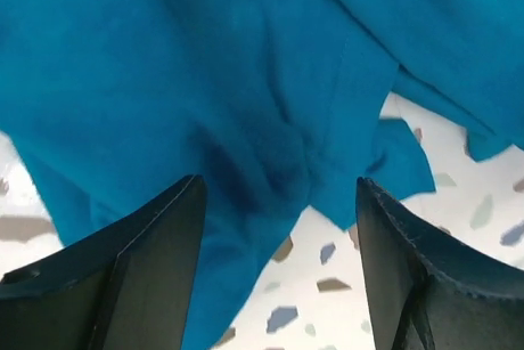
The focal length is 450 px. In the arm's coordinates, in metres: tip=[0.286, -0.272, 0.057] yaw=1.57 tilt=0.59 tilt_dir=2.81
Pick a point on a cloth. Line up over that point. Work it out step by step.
Cloth: at (246, 0)
Where the gripper would land: (267, 156)
Error right in the image ≈ -0.005 m
Error up in the image ≈ 0.059 m
Image right, in the arm's axes = (cos(yaw), sin(yaw)) = (cos(1.57), sin(1.57)) = (0.001, 1.000)
Image up, in the arm's axes = (-sin(yaw), cos(yaw)) = (-1.000, 0.001)
Move = error right × image right + error up × image up = -0.005 × (0.001, 1.000) + 0.059 × (-1.000, 0.001) = (-0.059, -0.005) m
New position = tip + move = (0.286, -0.272) + (-0.059, -0.005) = (0.227, -0.277) m
Distance to move = √((-0.059)² + (-0.005)²) = 0.059 m
Already lined up (within 0.02 m)? 0.059 ≥ 0.02, so no
